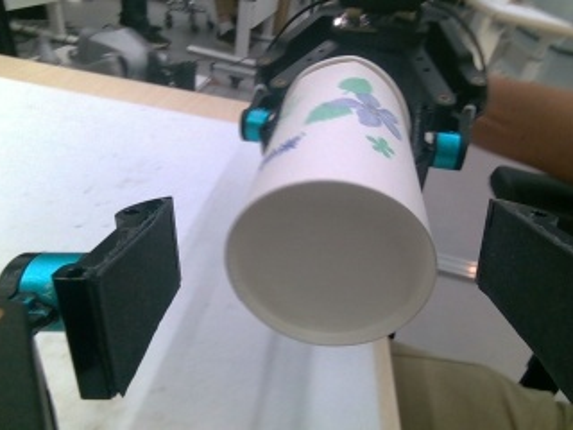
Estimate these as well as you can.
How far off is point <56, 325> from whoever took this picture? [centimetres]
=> 7.6 centimetres.
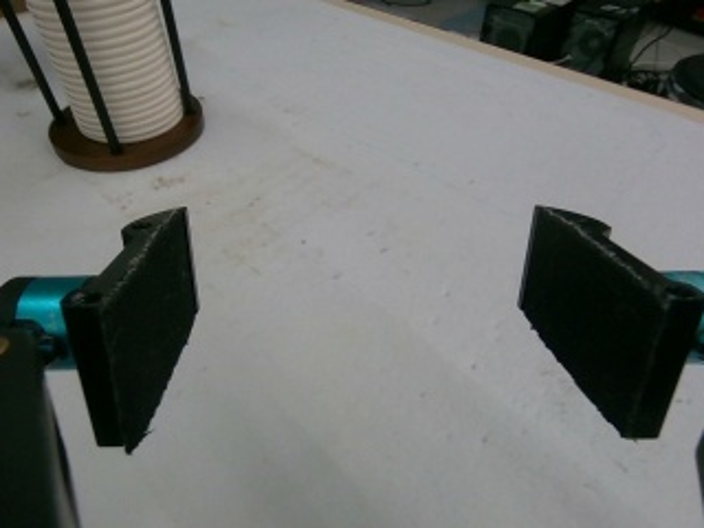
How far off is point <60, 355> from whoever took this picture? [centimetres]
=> 7.6 centimetres.
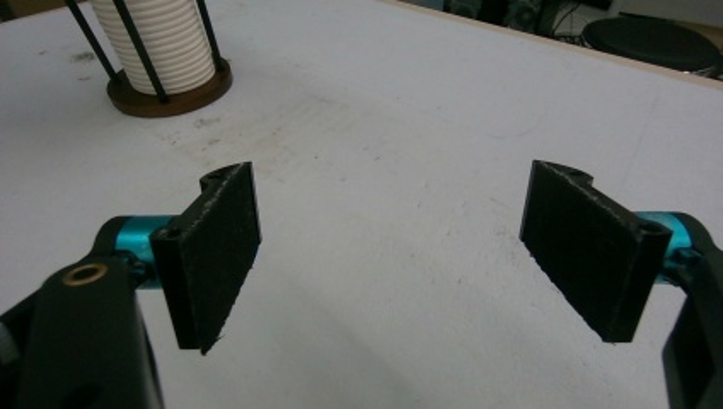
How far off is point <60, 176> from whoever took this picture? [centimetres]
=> 25.9 centimetres.
